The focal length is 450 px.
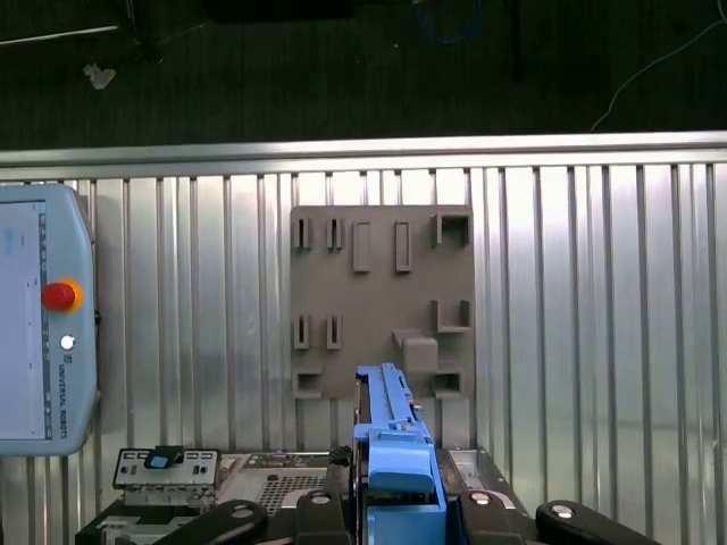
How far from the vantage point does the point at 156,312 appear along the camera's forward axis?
1.704 ft

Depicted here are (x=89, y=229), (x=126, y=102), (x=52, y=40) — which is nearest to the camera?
(x=89, y=229)

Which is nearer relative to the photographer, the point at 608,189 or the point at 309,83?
the point at 608,189

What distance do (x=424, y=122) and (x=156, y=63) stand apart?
82.8 cm

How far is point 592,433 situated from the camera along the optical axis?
1.688 ft

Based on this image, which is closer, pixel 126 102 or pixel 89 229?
pixel 89 229

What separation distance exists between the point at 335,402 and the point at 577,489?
0.298 meters

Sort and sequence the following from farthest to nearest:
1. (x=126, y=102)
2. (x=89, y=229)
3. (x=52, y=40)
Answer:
(x=126, y=102)
(x=52, y=40)
(x=89, y=229)

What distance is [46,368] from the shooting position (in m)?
0.481

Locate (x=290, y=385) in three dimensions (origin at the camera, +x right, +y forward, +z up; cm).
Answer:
(-8.4, 51.6, -12.3)

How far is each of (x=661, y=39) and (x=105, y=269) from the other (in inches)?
63.50

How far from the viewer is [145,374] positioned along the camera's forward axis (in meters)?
0.519

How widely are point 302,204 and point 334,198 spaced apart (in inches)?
1.47

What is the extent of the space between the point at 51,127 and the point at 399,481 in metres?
1.639

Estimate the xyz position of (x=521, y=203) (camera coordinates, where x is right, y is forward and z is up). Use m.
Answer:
(0.182, 0.515, 0.086)

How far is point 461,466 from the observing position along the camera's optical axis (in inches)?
19.42

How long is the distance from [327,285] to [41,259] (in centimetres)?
31.1

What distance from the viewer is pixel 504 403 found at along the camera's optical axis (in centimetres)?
51.5

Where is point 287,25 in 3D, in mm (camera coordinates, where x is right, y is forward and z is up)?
(-228, 1339, 760)

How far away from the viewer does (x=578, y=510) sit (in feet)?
0.340

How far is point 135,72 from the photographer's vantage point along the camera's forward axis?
1.344m

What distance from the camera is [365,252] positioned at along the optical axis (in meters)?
0.499

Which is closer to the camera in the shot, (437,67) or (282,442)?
(282,442)
